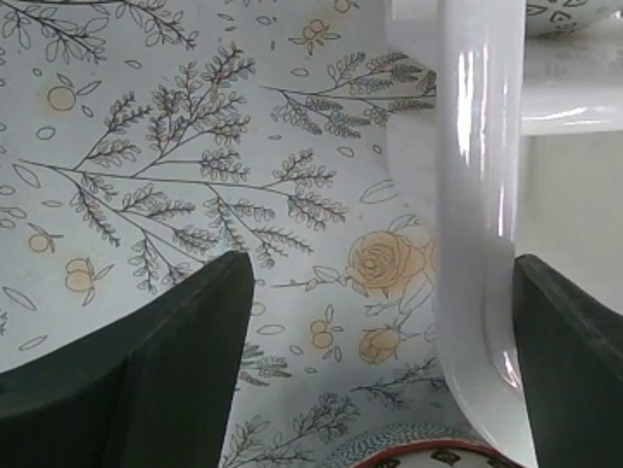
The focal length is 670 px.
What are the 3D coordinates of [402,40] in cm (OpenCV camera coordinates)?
(3.6, -7.6, 25.8)

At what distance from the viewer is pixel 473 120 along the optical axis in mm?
133

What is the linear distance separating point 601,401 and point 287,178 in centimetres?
19.8

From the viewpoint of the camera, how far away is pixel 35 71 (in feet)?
0.81

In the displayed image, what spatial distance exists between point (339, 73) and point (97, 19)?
9.0 centimetres

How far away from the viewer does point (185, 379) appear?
4.35 inches

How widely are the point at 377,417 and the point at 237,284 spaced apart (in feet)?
0.63

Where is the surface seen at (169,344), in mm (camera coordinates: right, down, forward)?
(-20, 16, 102)

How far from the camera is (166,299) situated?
0.12 metres

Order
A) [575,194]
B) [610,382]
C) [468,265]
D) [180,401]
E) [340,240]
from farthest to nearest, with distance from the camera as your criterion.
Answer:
1. [340,240]
2. [575,194]
3. [468,265]
4. [180,401]
5. [610,382]

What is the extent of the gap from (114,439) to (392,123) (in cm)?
20.6

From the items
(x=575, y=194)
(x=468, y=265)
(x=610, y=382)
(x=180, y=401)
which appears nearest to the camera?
(x=610, y=382)

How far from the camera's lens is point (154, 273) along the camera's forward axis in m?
0.28

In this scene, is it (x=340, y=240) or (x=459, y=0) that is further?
(x=340, y=240)

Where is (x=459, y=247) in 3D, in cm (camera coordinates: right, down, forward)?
(3.2, 0.3, 14.2)

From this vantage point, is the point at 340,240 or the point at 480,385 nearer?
the point at 480,385

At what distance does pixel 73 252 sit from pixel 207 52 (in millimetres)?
91

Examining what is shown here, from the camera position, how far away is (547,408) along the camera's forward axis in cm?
11.6

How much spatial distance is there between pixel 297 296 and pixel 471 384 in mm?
145

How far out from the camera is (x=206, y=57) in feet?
0.83

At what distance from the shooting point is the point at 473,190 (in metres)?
0.14

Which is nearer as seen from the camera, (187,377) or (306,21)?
(187,377)

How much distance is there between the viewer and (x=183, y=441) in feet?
0.36
